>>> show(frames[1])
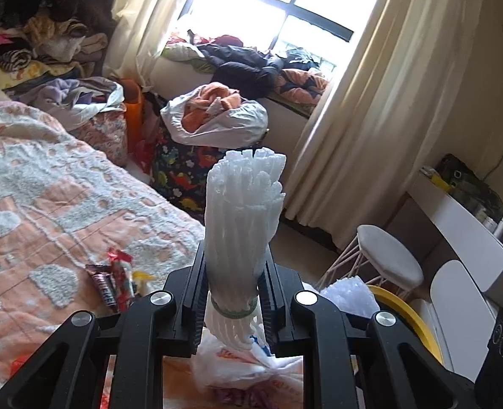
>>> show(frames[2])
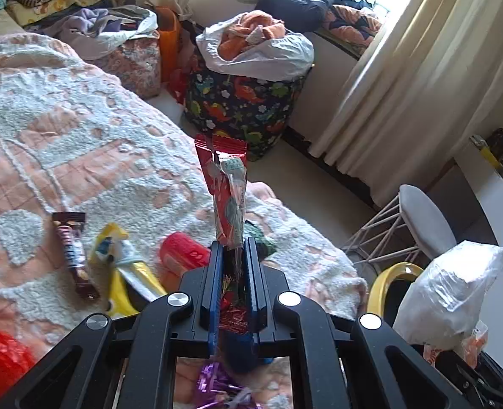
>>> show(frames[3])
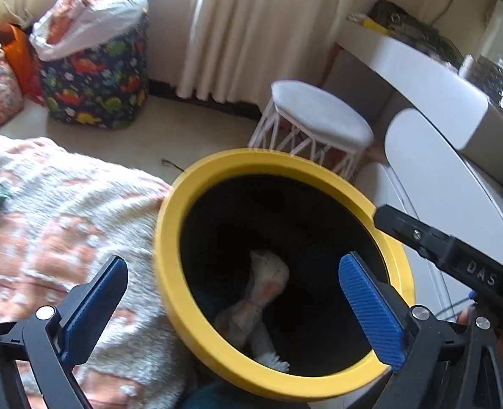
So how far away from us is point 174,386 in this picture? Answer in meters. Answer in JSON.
{"answer_m": 0.17}
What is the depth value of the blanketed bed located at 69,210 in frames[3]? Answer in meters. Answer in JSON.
{"answer_m": 0.19}
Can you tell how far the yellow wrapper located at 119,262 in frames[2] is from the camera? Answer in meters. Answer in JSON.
{"answer_m": 0.18}
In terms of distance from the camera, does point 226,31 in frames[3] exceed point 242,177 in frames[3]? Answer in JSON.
{"answer": true}
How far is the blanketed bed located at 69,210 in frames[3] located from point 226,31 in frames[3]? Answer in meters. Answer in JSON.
{"answer_m": 1.09}
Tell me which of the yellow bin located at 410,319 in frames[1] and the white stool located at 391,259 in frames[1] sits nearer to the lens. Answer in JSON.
{"answer": "yellow bin"}
